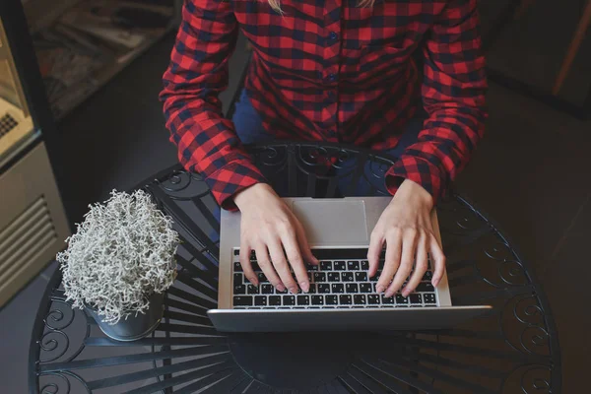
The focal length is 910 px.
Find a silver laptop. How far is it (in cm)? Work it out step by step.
Position in the image: (328, 280)
Opposite edges: (220, 272), (490, 307)
Size in the image = √((490 - 220)² + (307 - 272)²) = 272 px
True size ≈ 35.9 cm
Depth = focal length · true size / size in the image = 910 · 35.9 / 272 = 120.1 cm
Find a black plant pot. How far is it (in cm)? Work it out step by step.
Position in the image: (133, 321)
Opposite edges: (100, 330), (164, 312)
Size in the image = √((164 - 100)² + (330 - 312)²) = 66 px
True size ≈ 8.4 cm
Depth = focal length · true size / size in the image = 910 · 8.4 / 66 = 115.8 cm
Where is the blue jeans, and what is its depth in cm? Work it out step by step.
Position in the image: (362, 188)
Opposite edges: (234, 123), (396, 157)
Size in the image = √((396 - 234)² + (157 - 123)²) = 166 px
True size ≈ 27.5 cm
Depth = focal length · true size / size in the image = 910 · 27.5 / 166 = 150.8 cm
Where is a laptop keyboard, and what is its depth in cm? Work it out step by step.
Position in the image: (327, 287)
Opposite edges: (232, 287), (431, 287)
Size in the image = 431 - 232 = 199 px
True size ≈ 26.3 cm
Depth = focal length · true size / size in the image = 910 · 26.3 / 199 = 120.3 cm
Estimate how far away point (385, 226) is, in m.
1.228
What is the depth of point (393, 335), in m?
1.243
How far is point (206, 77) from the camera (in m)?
1.349
